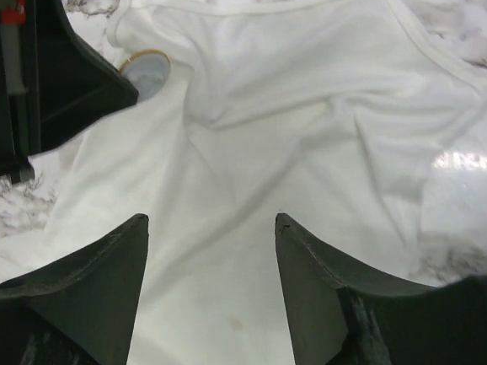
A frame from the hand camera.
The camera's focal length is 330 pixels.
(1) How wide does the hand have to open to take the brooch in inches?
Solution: around 1.2 inches
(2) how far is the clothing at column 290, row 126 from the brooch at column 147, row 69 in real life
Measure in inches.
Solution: around 4.2 inches
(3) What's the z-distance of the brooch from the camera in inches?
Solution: around 8.5 inches
